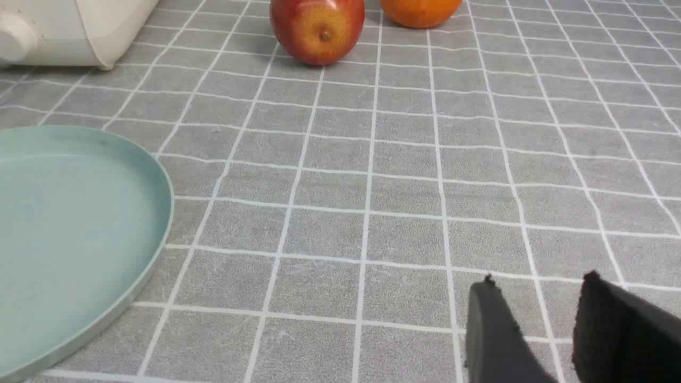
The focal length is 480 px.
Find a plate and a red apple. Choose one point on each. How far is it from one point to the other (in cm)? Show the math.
Plate: pixel (86, 188), depth: about 30.0 cm
Red apple: pixel (317, 25), depth: about 39.1 cm
Difference across the image: about 19.1 cm
Depth difference = 39.1 - 30.0 = 9.1 cm
Total distance = sqrt(difference across the image^2 + depth difference^2) = sqrt(19.1^2 + 9.1^2) = 21.2 cm
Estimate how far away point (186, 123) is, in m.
0.364
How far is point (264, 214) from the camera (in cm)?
29.7
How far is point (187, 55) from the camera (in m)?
0.440
